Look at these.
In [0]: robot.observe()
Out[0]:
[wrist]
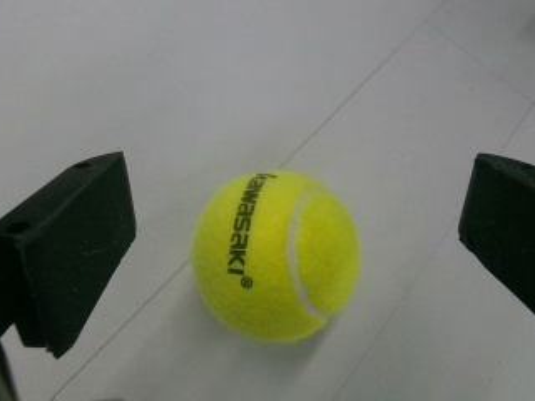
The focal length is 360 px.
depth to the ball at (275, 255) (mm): 117
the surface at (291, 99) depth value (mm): 214
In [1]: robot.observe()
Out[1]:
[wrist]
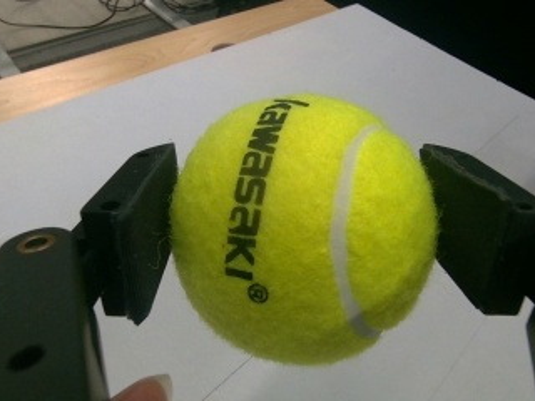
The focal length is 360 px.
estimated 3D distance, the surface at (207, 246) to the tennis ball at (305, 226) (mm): 23
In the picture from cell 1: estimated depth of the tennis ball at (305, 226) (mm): 76
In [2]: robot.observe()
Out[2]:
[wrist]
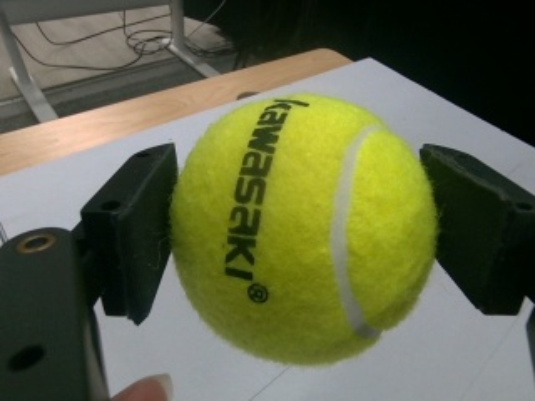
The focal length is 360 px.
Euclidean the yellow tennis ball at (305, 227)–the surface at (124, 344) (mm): 223
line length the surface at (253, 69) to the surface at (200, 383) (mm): 493
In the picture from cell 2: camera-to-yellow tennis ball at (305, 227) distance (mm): 76
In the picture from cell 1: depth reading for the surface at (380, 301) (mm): 81
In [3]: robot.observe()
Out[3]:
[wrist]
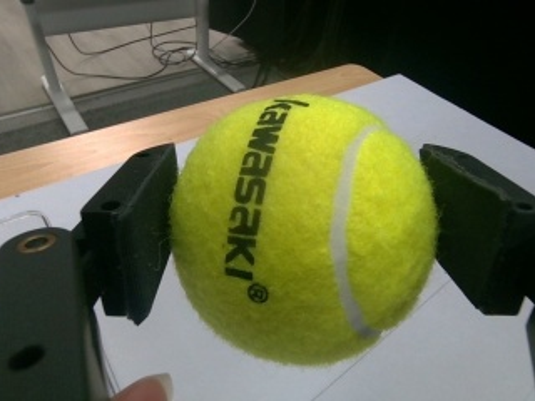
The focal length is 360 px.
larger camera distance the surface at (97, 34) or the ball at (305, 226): surface at (97, 34)
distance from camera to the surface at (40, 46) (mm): 1494
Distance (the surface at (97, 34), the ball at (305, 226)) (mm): 2567
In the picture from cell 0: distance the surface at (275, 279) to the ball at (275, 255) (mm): 8
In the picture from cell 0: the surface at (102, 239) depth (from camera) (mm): 78
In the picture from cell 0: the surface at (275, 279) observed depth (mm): 117
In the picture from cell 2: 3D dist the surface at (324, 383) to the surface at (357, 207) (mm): 214
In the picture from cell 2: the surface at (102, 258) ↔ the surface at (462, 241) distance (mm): 86
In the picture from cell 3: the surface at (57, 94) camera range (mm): 1633
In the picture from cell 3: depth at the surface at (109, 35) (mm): 2193
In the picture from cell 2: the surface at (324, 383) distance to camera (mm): 249
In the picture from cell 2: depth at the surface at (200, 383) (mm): 239
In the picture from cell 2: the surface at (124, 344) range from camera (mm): 249
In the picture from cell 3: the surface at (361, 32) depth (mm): 1493
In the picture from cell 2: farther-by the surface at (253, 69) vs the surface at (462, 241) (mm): 507
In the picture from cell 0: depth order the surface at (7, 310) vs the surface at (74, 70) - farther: surface at (74, 70)
